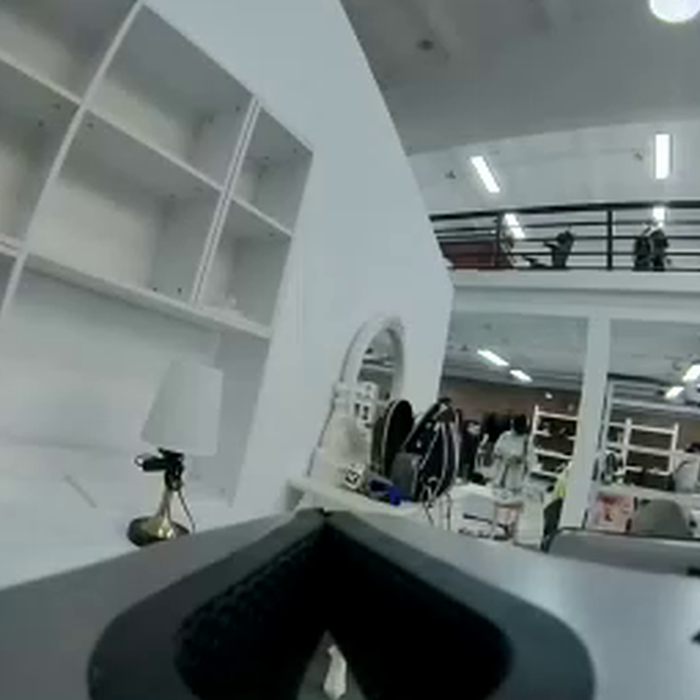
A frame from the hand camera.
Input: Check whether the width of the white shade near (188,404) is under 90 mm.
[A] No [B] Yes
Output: A
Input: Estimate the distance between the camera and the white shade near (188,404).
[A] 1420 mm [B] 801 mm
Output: B
